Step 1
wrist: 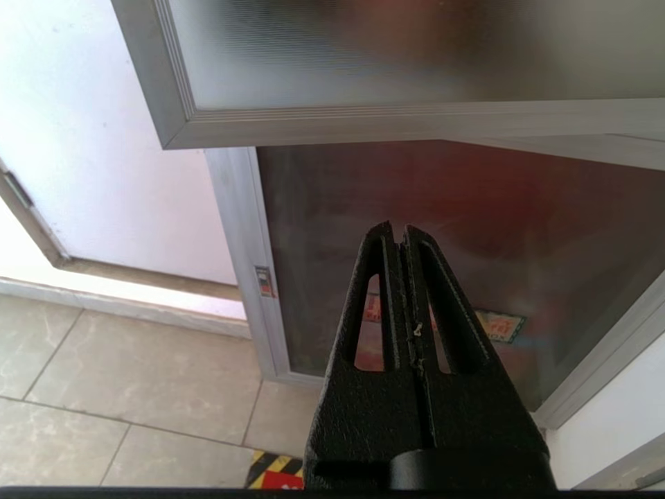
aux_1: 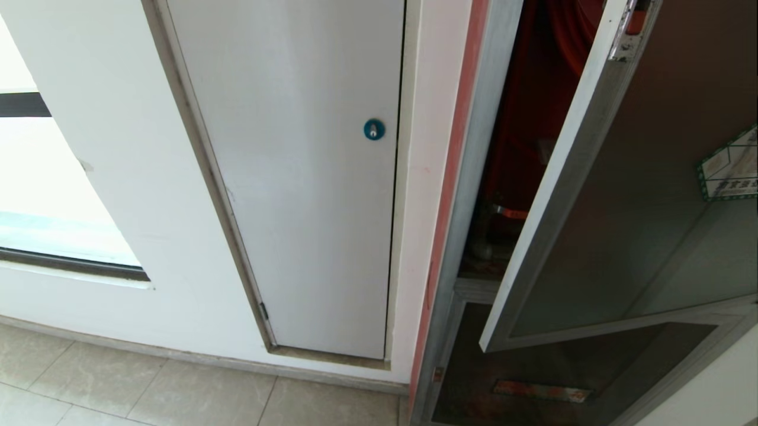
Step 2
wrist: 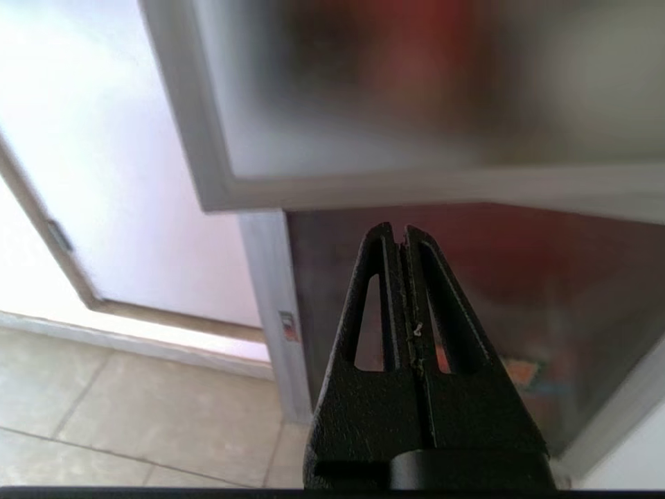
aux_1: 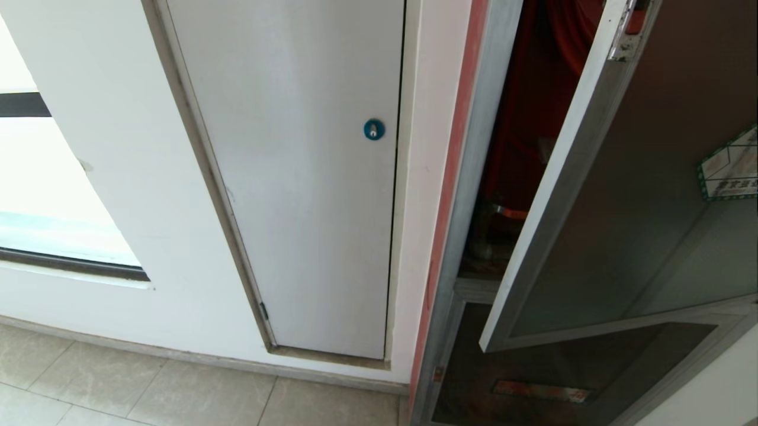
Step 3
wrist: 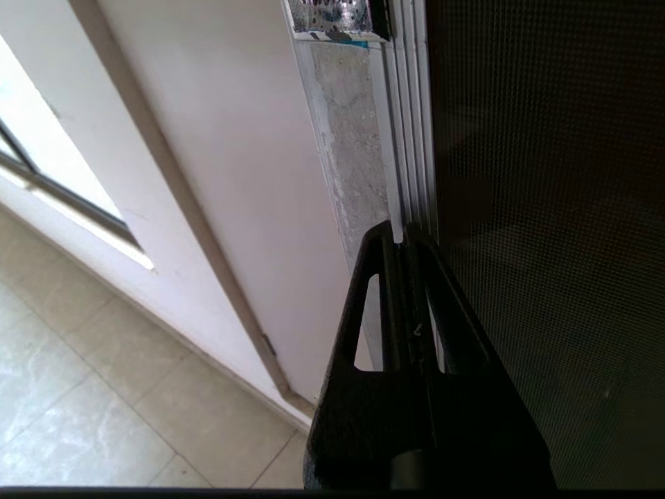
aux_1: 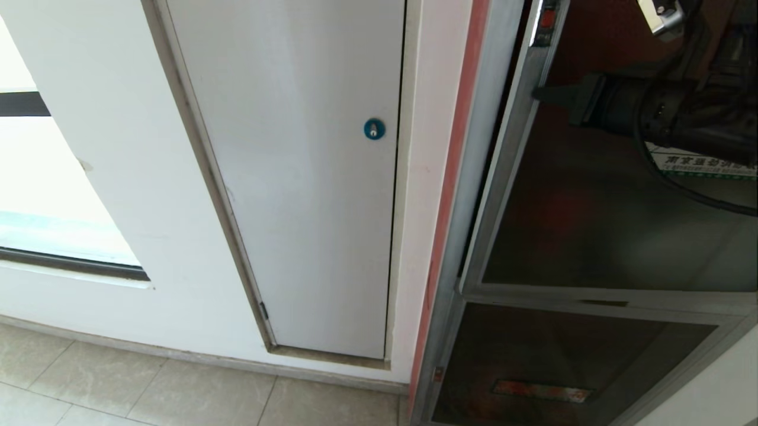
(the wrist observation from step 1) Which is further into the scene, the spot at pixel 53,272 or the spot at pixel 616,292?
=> spot at pixel 53,272
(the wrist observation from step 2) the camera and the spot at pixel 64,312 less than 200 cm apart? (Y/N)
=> Y
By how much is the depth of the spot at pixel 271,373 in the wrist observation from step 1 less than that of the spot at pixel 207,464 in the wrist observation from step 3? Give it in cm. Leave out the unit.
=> 43.0
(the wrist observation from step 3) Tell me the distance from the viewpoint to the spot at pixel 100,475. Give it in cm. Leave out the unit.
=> 150.0
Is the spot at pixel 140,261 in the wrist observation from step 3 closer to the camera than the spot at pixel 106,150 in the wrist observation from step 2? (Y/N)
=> N
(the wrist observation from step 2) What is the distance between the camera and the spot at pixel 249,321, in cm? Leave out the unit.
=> 120.8
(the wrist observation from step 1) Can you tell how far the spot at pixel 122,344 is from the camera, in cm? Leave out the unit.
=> 129.3
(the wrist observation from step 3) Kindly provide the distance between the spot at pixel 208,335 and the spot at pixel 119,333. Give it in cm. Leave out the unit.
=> 70.9
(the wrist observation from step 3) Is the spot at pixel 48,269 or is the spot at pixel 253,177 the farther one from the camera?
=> spot at pixel 48,269
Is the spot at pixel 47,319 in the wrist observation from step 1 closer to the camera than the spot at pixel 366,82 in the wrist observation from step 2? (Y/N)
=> N
